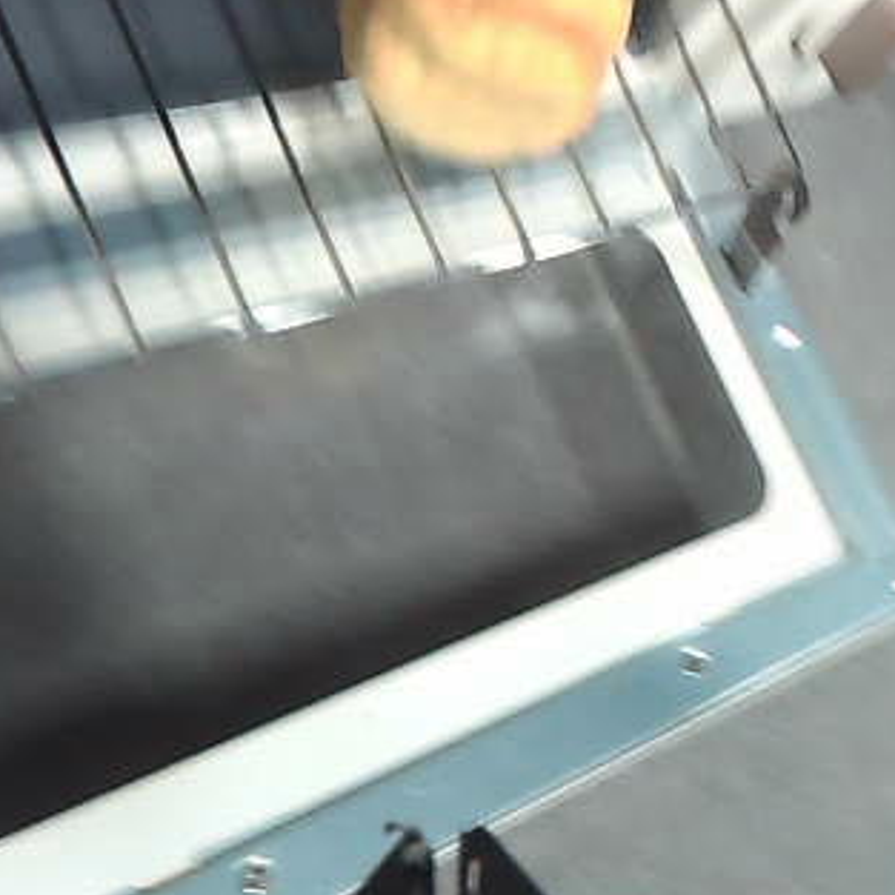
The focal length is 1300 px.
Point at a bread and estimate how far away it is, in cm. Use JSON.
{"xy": [487, 1], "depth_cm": 26.6}
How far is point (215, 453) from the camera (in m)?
0.328
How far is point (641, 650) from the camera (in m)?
0.317
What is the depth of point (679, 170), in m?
0.373
